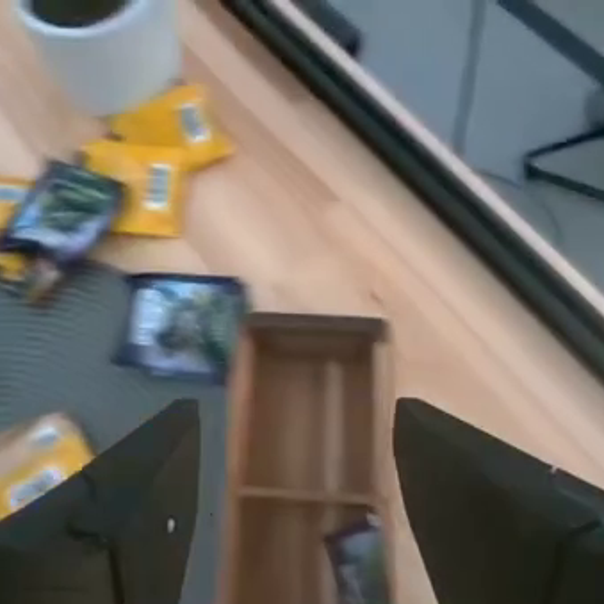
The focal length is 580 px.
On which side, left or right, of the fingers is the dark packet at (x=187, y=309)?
Left.
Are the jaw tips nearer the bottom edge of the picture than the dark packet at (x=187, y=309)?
Yes.
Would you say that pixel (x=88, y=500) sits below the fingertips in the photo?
Yes.
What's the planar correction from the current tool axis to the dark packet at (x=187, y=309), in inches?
Left: 1.8 inches and down: 2.1 inches.
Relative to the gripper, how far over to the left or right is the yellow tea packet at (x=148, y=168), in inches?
Left: 3.0 inches.
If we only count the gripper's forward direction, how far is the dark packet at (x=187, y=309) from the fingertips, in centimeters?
About 22.0 centimeters.
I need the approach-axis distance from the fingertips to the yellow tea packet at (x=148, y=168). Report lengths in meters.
About 0.290 meters.
